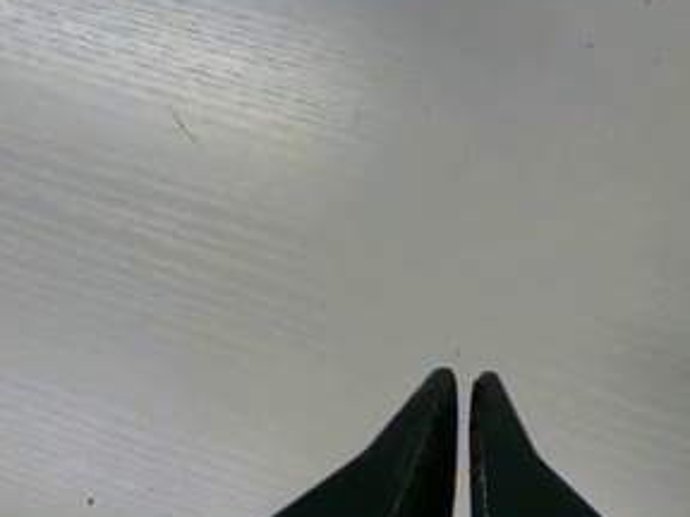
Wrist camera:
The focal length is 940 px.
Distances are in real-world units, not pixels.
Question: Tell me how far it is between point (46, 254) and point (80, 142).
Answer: Around 0.039 m.

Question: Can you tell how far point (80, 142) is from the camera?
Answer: Around 0.325 m.

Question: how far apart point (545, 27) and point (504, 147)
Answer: Around 0.040 m.

